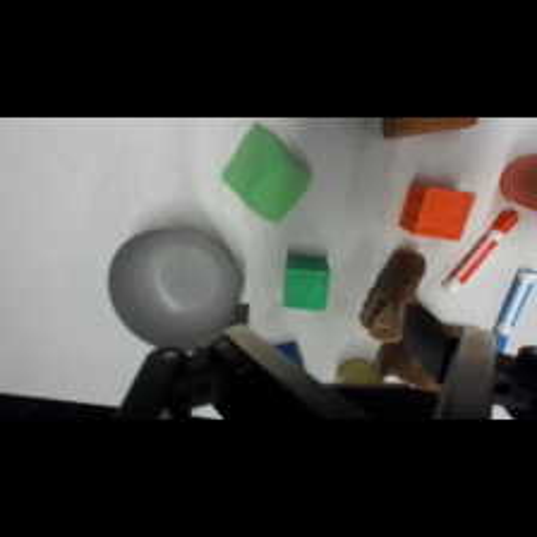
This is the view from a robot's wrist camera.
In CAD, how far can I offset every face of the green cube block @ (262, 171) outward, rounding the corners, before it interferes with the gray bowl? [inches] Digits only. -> 3.1
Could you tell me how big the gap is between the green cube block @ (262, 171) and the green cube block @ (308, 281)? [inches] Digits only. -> 2.1
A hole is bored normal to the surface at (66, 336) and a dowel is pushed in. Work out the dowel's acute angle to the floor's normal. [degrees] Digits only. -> 0
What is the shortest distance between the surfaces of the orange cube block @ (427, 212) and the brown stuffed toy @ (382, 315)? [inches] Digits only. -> 1.0
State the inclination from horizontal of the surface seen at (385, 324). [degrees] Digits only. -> 37
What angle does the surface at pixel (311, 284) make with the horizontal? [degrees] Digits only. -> 1
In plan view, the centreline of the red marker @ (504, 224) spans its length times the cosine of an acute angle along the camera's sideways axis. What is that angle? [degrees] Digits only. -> 60
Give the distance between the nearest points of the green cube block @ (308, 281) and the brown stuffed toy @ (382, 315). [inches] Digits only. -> 2.5
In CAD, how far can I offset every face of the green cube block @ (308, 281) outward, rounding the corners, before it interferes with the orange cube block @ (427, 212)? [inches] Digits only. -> 4.0
